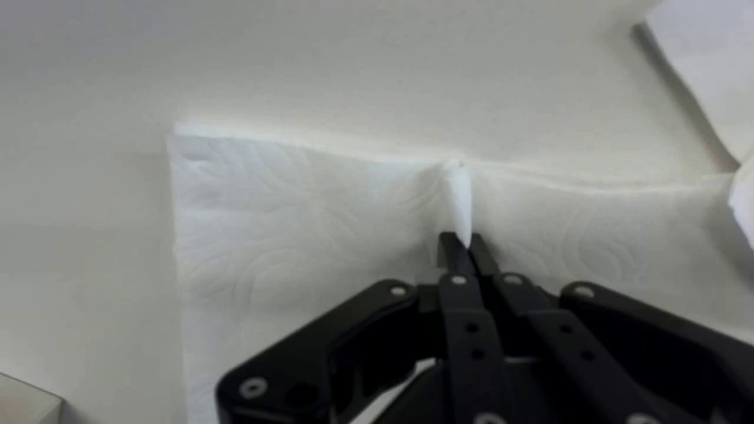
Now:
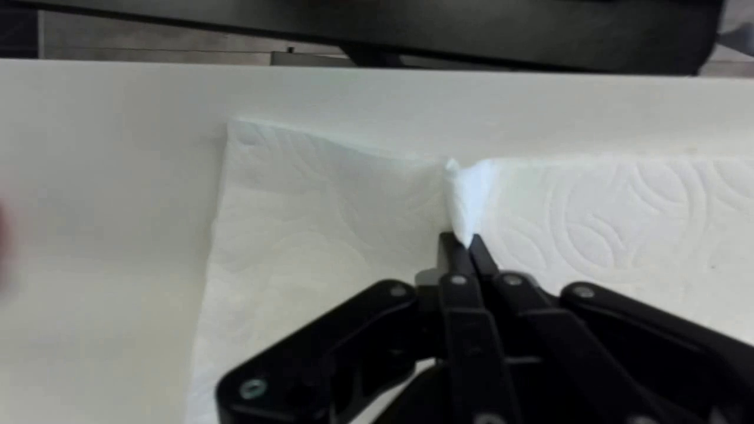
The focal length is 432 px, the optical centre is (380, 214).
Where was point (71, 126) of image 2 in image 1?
out of view
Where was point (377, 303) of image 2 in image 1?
on the gripper
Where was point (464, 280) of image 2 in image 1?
on the gripper
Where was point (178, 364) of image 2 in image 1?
[116, 211]
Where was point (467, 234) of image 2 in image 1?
moved
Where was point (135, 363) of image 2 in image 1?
[63, 216]
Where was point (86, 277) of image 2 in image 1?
out of view
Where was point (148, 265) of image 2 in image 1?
[41, 89]
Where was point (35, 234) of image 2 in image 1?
out of view
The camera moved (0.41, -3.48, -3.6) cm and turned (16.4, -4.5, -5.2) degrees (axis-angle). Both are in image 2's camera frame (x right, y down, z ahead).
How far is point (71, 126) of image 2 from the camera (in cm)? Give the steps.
Same point in image 1: out of view, so can't triangulate
Depth: about 22.1 cm
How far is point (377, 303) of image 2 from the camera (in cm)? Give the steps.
Same point in image 1: it moves with the camera, so can't triangulate
Depth: about 11.4 cm
